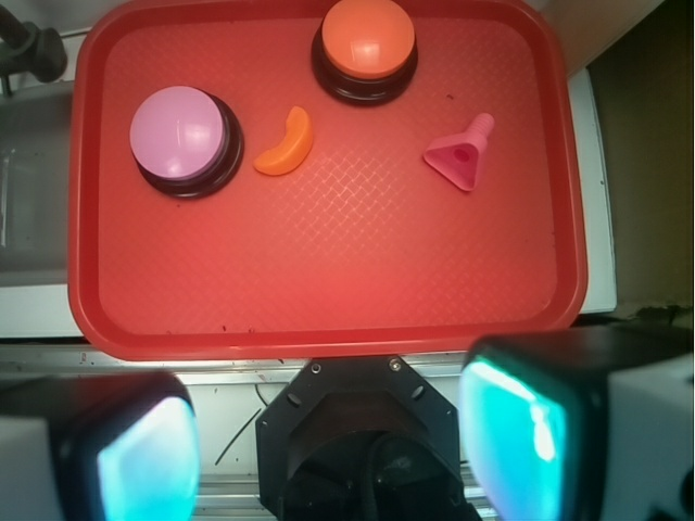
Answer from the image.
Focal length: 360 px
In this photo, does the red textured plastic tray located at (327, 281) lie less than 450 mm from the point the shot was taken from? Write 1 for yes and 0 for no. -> 1
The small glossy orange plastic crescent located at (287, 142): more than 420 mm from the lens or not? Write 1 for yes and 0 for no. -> 0
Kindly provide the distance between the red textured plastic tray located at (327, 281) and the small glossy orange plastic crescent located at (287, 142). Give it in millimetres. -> 114
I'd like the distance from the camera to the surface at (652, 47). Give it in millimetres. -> 237
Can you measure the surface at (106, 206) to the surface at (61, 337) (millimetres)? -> 115
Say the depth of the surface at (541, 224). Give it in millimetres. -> 293
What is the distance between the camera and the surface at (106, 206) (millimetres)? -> 283
